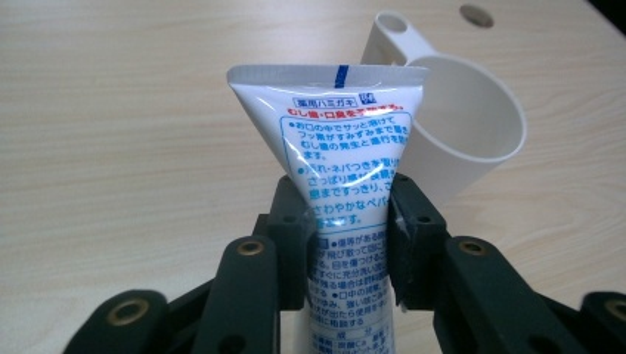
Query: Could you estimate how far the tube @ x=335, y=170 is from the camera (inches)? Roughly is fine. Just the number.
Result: 3
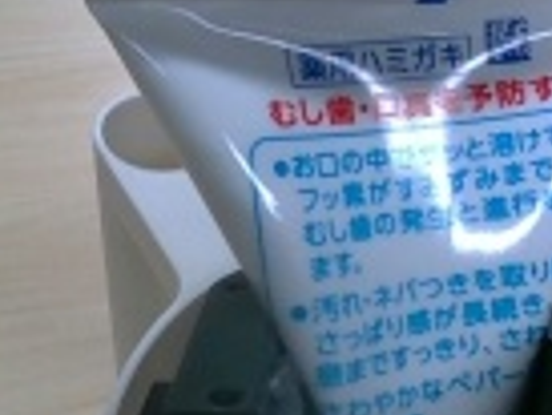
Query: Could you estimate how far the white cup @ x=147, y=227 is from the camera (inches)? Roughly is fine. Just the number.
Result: 5
